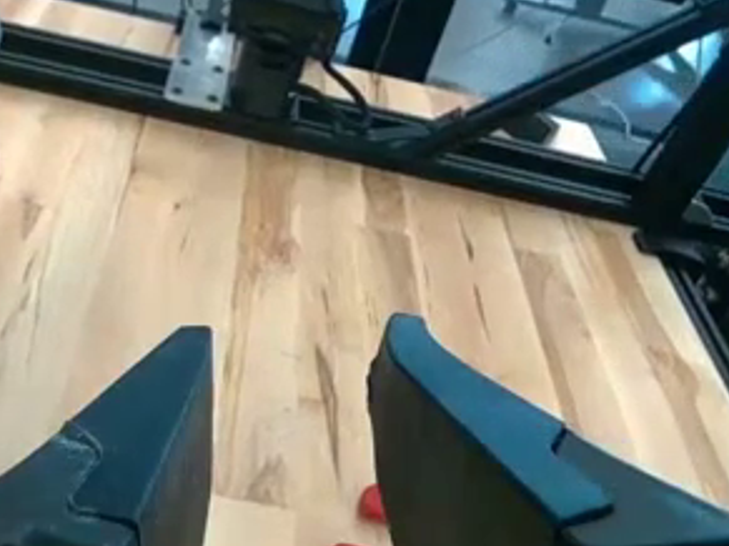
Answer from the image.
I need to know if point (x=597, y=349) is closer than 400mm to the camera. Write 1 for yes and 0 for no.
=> 0
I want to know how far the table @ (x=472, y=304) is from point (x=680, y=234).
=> About 255mm.
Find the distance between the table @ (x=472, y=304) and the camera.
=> About 611mm.
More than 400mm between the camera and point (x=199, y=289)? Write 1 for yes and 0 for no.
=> 1
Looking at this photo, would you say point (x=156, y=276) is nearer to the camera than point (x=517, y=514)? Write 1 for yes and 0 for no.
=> 0
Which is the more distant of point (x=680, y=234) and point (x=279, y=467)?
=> Point (x=680, y=234).
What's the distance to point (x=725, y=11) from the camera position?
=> About 643mm.
